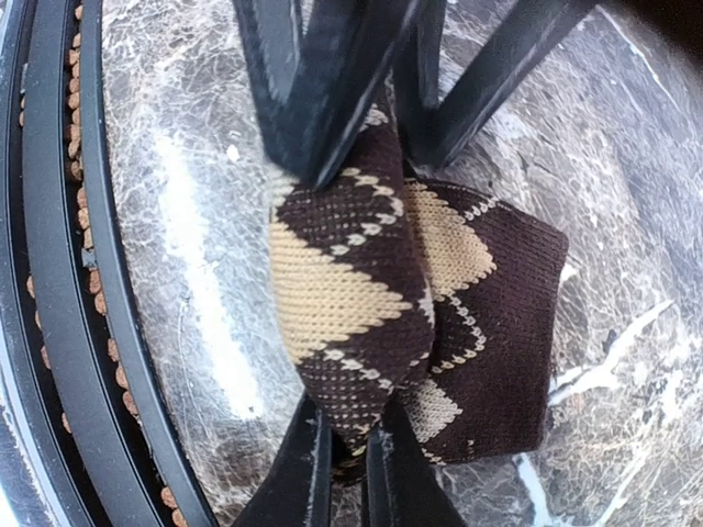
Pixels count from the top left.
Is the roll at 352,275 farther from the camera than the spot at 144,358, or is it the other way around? spot at 144,358
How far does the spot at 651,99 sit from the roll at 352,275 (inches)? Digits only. 6.6
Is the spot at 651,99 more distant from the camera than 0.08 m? Yes
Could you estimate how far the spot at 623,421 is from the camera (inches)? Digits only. 4.0
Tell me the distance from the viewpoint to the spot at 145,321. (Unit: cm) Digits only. 10.0
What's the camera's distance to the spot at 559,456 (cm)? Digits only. 9.9
